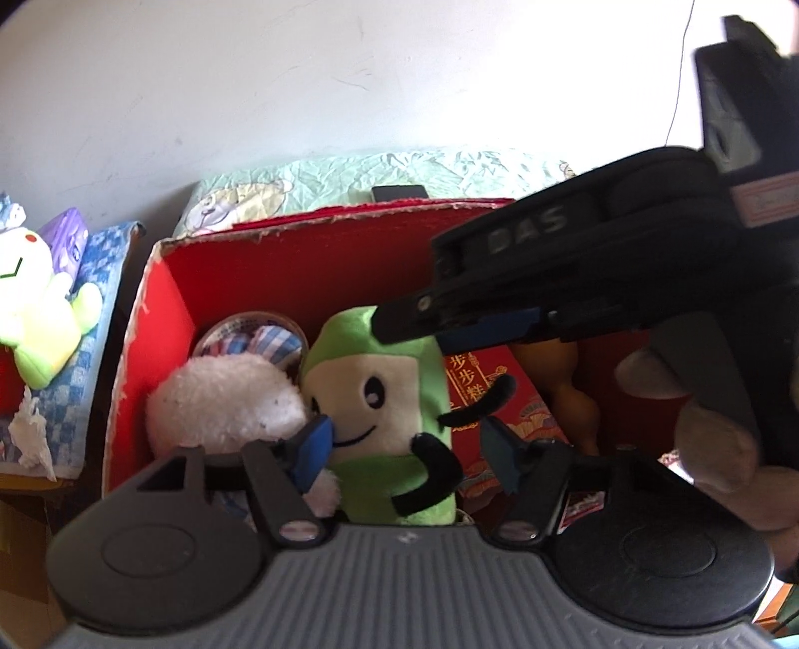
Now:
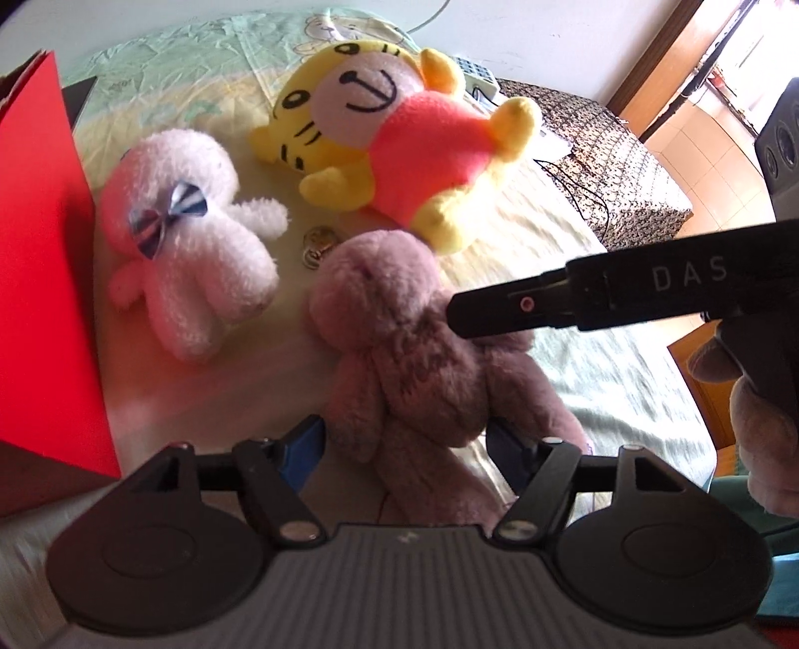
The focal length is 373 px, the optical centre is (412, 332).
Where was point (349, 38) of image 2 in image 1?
hidden
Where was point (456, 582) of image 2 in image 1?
on the gripper
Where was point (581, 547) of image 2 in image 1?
on the gripper
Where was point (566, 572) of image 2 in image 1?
on the gripper
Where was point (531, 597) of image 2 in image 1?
on the gripper
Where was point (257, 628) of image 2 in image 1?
on the gripper
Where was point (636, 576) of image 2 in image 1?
on the gripper
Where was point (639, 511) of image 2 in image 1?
on the gripper
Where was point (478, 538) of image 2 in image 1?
on the gripper
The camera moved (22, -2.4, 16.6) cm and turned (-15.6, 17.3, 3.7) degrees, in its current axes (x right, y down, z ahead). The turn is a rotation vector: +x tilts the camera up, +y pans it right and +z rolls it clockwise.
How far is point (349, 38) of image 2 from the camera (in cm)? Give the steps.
Same point in image 1: hidden, so can't triangulate
Estimated depth ≈ 36.6 cm
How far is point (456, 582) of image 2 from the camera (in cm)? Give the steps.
Same point in image 1: it moves with the camera, so can't triangulate
Estimated depth ≈ 4.8 cm
